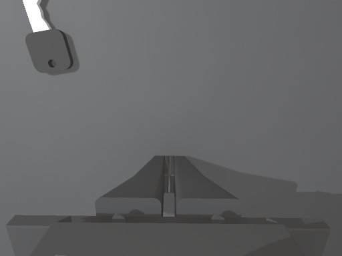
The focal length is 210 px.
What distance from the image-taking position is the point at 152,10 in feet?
0.349

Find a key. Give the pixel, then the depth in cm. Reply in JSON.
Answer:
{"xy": [46, 42], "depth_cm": 10.8}

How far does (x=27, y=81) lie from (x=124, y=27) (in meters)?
0.061

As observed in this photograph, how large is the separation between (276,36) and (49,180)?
158 millimetres

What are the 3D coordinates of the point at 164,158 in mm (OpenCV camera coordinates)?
(-4, 18, 125)

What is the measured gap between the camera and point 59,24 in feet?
0.357

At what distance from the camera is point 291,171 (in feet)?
0.445

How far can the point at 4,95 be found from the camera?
0.396ft

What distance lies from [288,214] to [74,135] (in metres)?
0.149

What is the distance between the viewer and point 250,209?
0.145 metres

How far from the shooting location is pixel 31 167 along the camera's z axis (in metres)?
0.136

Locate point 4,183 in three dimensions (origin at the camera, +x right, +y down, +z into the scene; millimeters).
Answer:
(-108, 36, 140)

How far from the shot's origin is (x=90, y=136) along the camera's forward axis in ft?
0.422

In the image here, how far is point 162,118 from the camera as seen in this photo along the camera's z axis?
0.125m
